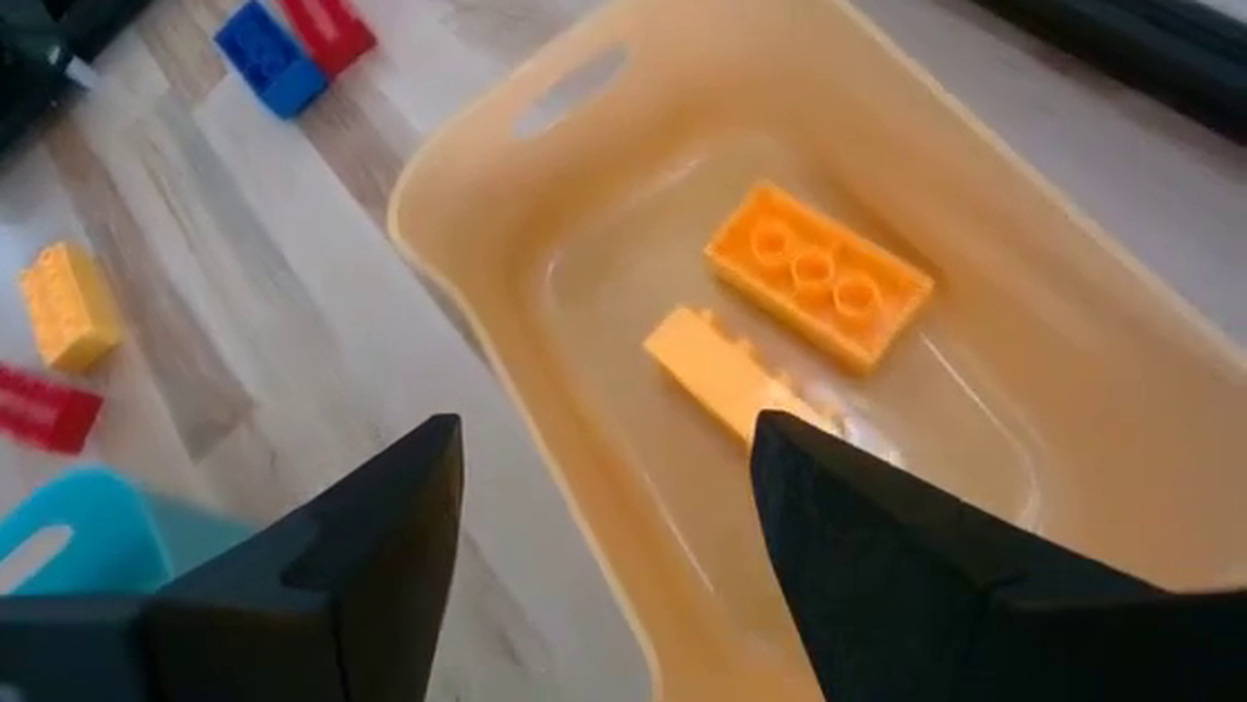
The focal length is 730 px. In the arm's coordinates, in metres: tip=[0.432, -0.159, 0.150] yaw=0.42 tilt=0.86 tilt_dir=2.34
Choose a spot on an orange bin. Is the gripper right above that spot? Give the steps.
Orange bin: pixel (1051, 396)
Going straight down, the gripper lands at: (743, 550)
Offset right in the picture ≈ 0.091 m
Offset up in the picture ≈ 0.035 m
Picture right, in the arm's axes = (cos(yaw), sin(yaw)) = (cos(0.42), sin(0.42)) = (0.913, 0.408)
Picture up, in the arm's axes = (-sin(yaw), cos(yaw)) = (-0.408, 0.913)
Move = offset right × picture right + offset up × picture up = 0.091 × (0.913, 0.408) + 0.035 × (-0.408, 0.913) = (0.069, 0.069) m
Target = tip + move = (0.432, -0.159) + (0.069, 0.069) = (0.501, -0.090) m
Distance to move = √(0.069² + 0.069²) = 0.098 m
Lined up (within 0.02 m)? 0.098 ≥ 0.02, so no
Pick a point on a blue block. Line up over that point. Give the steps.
Blue block: pixel (287, 79)
Going straight down, the gripper lands at: (743, 550)
Offset right in the picture ≈ -0.188 m
Offset up in the picture ≈ 0.225 m
Picture right, in the arm's axes = (cos(yaw), sin(yaw)) = (cos(0.42), sin(0.42)) = (0.913, 0.408)
Picture up, in the arm's axes = (-sin(yaw), cos(yaw)) = (-0.408, 0.913)
Move = offset right × picture right + offset up × picture up = -0.188 × (0.913, 0.408) + 0.225 × (-0.408, 0.913) = (-0.263, 0.129) m
Target = tip + move = (0.432, -0.159) + (-0.263, 0.129) = (0.169, -0.030) m
Distance to move = √((-0.263)² + 0.129²) = 0.293 m
Lined up to begin with (within 0.02 m)? 0.293 ≥ 0.02, so no
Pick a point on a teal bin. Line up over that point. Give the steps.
Teal bin: pixel (121, 551)
Going straight down, the gripper lands at: (743, 550)
Offset right in the picture ≈ -0.227 m
Offset up in the picture ≈ 0.005 m
Picture right, in the arm's axes = (cos(yaw), sin(yaw)) = (cos(0.42), sin(0.42)) = (0.913, 0.408)
Picture up, in the arm's axes = (-sin(yaw), cos(yaw)) = (-0.408, 0.913)
Move = offset right × picture right + offset up × picture up = -0.227 × (0.913, 0.408) + 0.005 × (-0.408, 0.913) = (-0.209, -0.088) m
Target = tip + move = (0.432, -0.159) + (-0.209, -0.088) = (0.223, -0.247) m
Distance to move = √((-0.209)² + (-0.088)²) = 0.227 m
Lined up to begin with (within 0.02 m)? 0.227 ≥ 0.02, so no
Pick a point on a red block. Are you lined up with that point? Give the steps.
Red block: pixel (325, 19)
Going straight down, the gripper lands at: (743, 550)
Offset right in the picture ≈ -0.168 m
Offset up in the picture ≈ 0.255 m
Picture right, in the arm's axes = (cos(yaw), sin(yaw)) = (cos(0.42), sin(0.42)) = (0.913, 0.408)
Picture up, in the arm's axes = (-sin(yaw), cos(yaw)) = (-0.408, 0.913)
Move = offset right × picture right + offset up × picture up = -0.168 × (0.913, 0.408) + 0.255 × (-0.408, 0.913) = (-0.257, 0.164) m
Target = tip + move = (0.432, -0.159) + (-0.257, 0.164) = (0.175, 0.005) m
Distance to move = √((-0.257)² + 0.164²) = 0.305 m
Lined up (within 0.02 m)? 0.305 ≥ 0.02, so no
